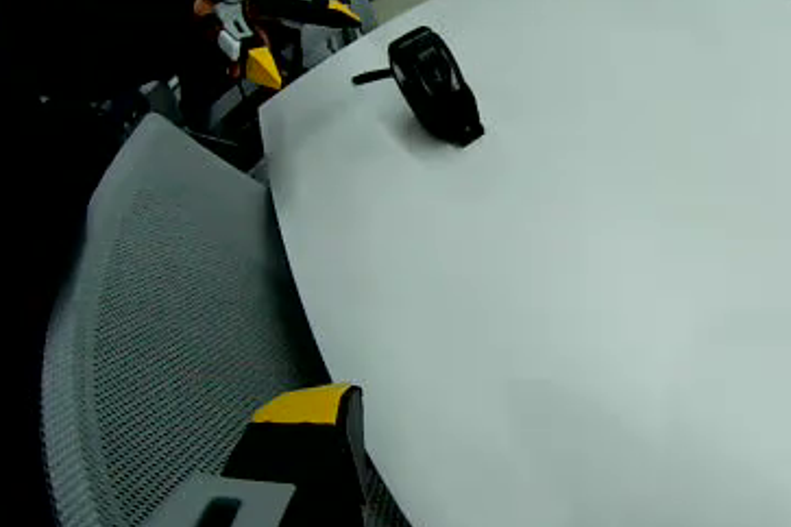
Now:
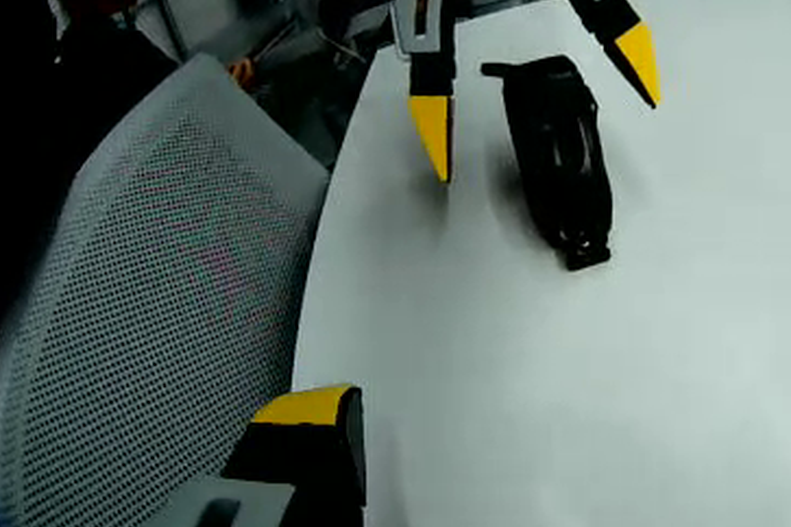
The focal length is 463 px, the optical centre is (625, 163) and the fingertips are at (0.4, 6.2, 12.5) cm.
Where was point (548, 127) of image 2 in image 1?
[425, 56]
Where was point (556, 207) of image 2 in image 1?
[443, 122]
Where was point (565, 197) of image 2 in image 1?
[449, 98]
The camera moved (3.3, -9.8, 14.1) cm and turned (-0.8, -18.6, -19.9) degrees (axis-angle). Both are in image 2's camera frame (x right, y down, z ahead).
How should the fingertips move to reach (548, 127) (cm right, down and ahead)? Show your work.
Same point in image 1: (425, 56)
Lens distortion: too large to triangulate
Depth by eye ≈ 23.7 cm
Right of the camera = (x - centre x) · depth / focal length = (548 - 625) · 23.7 / 463 = -3.9 cm
Down from the camera = (y - centre y) · depth / focal length = (127 - 163) · 23.7 / 463 = -1.8 cm
Offset = (right, down, depth) - fingertips = (-3.9, -1.8, 23.7) - (0.4, 6.2, 12.5) = (-4.3, -8.0, 11.2) cm
Between the fingers? no
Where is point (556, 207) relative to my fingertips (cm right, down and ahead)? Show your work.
Same point in image 1: (443, 122)
Lens distortion: too large to triangulate
Depth by eye ≈ 24.0 cm
Right of the camera = (x - centre x) · depth / focal length = (556 - 625) · 24.0 / 463 = -3.6 cm
Down from the camera = (y - centre y) · depth / focal length = (207 - 163) · 24.0 / 463 = 2.3 cm
Offset = (right, down, depth) - fingertips = (-3.6, 2.3, 24.0) - (0.4, 6.2, 12.5) = (-4.0, -3.9, 11.5) cm
Between the fingers? no
